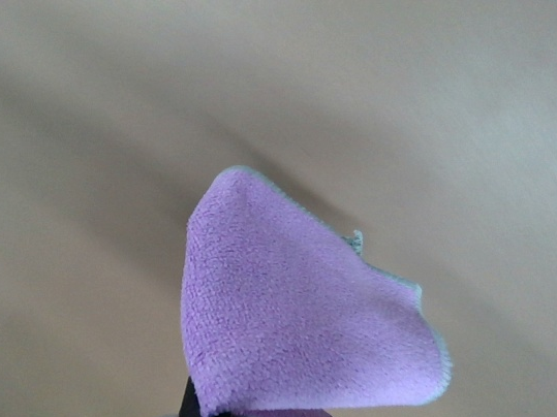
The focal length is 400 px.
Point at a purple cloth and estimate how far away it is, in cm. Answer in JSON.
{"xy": [294, 325], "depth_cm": 18.5}
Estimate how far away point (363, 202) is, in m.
0.362
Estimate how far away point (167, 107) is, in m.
0.408
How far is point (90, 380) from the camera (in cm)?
55.7
